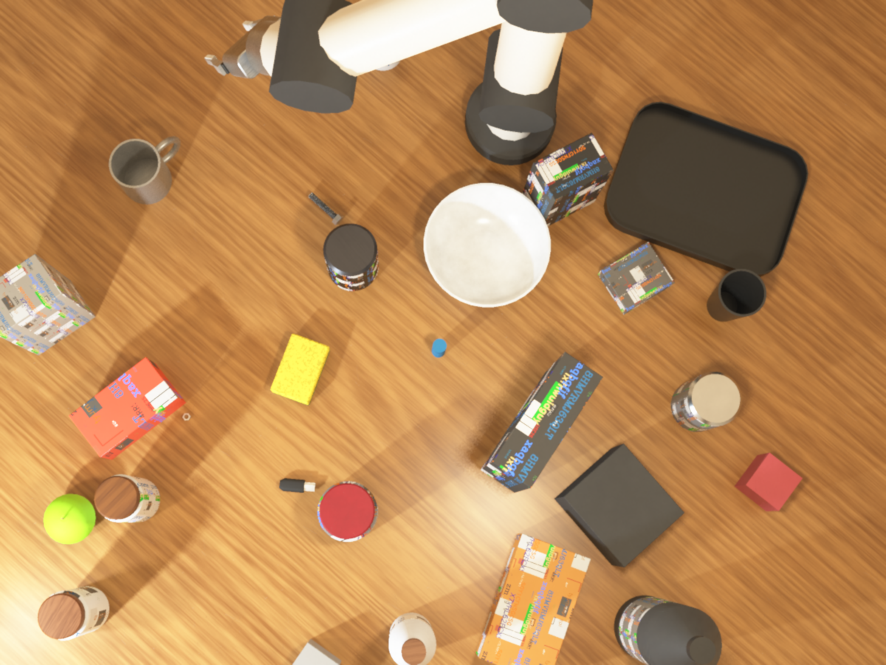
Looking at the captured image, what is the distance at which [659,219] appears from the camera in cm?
172.6

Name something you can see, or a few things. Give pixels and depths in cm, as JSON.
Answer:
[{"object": "plug", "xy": [296, 485], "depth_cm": 163.1}, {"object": "bottle", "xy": [412, 640], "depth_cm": 139.1}]

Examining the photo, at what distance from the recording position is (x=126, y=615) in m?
1.606

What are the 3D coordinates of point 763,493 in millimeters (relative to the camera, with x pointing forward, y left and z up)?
(1611, -442, -222)

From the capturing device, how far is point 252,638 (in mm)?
1608

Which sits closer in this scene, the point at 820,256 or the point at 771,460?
the point at 771,460

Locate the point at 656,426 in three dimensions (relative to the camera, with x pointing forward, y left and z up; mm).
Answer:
(1678, -307, -135)

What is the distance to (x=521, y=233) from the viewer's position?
1702mm

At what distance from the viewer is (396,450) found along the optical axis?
1.658m

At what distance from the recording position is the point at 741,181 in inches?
68.52

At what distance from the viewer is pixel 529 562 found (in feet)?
5.161

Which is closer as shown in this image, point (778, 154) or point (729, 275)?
point (729, 275)

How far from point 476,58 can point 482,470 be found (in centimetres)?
61.8

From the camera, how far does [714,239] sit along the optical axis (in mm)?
1724

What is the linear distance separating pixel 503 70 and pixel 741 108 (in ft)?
1.533

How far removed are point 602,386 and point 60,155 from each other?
0.859 meters

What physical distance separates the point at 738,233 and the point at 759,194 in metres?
0.068
